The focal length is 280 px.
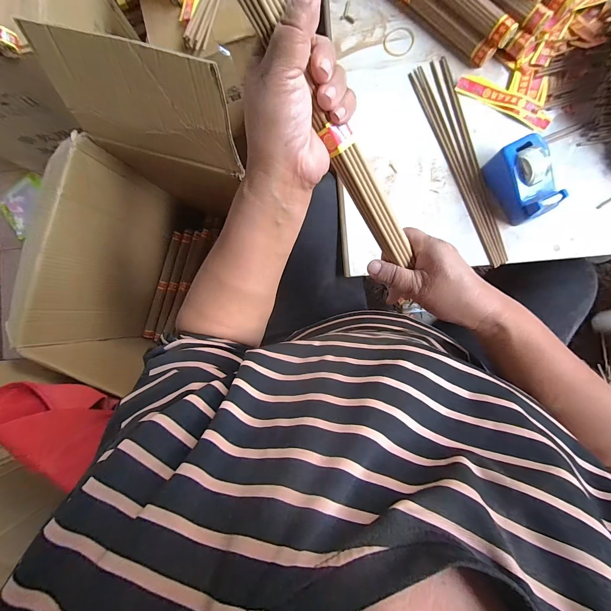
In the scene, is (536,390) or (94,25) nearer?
(536,390)

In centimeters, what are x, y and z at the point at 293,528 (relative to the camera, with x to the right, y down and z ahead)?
(-0.6, 10.4, 13.1)

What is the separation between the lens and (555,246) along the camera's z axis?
1.291 feet

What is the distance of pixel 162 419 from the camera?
17.1 centimetres

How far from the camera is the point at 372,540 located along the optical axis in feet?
0.419

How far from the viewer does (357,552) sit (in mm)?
124

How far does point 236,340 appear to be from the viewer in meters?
0.279

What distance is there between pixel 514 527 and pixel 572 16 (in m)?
0.630

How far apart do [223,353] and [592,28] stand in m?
0.639

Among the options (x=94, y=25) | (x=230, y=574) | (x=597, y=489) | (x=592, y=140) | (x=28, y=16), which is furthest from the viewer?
(x=94, y=25)

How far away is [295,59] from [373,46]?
1.238 feet

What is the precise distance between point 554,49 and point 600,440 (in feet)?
1.656

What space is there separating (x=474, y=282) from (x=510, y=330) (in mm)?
49

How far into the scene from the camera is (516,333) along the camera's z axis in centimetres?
23.5

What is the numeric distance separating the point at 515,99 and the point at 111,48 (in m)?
0.544

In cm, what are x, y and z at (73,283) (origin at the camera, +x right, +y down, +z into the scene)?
(-49.0, -4.6, 59.4)

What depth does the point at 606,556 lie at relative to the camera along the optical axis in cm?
13.4

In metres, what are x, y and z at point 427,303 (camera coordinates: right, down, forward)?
(0.110, -0.001, 0.253)

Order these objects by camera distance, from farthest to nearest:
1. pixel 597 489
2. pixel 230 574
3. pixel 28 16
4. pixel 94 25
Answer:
1. pixel 94 25
2. pixel 28 16
3. pixel 597 489
4. pixel 230 574

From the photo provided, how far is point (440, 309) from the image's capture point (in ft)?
0.818

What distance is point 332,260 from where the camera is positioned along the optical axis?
447 millimetres

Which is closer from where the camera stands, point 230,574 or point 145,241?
point 230,574

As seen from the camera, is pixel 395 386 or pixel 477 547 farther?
pixel 395 386
